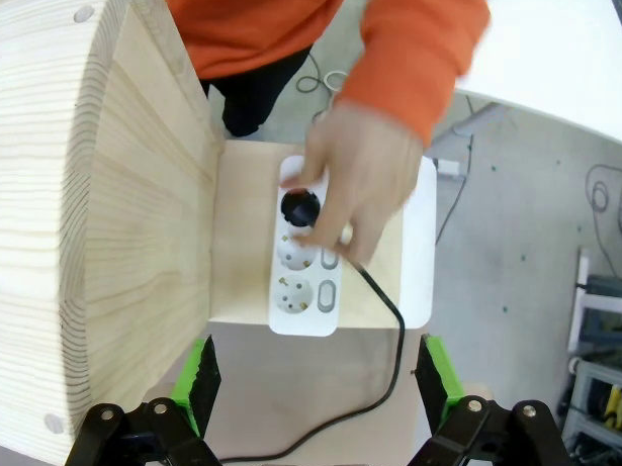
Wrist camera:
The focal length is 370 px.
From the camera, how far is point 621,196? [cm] 155.5 centimetres
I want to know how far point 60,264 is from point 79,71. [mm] 62 millimetres
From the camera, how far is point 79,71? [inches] 3.7 inches
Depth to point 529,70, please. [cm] 51.1 centimetres
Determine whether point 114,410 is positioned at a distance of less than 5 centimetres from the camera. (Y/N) N
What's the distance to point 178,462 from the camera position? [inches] 2.7 inches
